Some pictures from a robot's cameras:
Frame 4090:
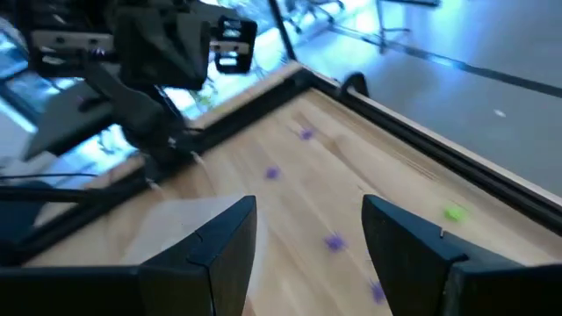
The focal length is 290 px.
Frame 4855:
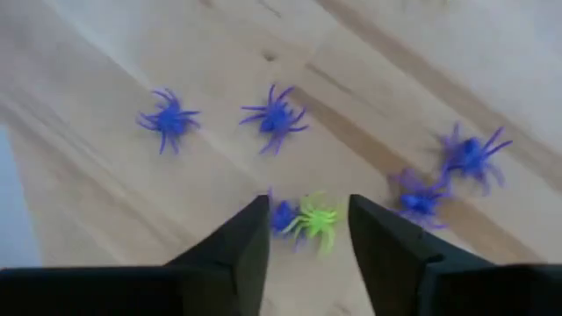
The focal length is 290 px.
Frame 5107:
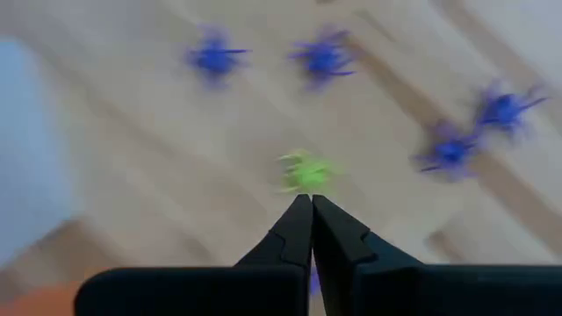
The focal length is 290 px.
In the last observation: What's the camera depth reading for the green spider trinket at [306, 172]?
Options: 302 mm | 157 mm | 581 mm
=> 157 mm
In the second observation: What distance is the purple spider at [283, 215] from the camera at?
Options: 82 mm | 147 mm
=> 147 mm
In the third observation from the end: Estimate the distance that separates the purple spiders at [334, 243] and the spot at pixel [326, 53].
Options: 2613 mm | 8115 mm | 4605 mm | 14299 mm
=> 2613 mm
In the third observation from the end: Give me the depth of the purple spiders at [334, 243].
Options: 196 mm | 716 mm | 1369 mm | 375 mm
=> 375 mm
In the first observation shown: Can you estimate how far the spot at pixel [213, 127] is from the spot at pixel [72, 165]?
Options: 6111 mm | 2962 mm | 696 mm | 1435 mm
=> 2962 mm
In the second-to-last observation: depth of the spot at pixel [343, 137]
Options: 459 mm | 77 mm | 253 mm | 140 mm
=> 140 mm
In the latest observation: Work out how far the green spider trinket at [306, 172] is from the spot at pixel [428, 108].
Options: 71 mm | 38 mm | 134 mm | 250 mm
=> 71 mm
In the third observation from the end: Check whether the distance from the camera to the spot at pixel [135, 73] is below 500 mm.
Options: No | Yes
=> Yes
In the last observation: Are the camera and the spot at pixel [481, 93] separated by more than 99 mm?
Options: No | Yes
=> Yes
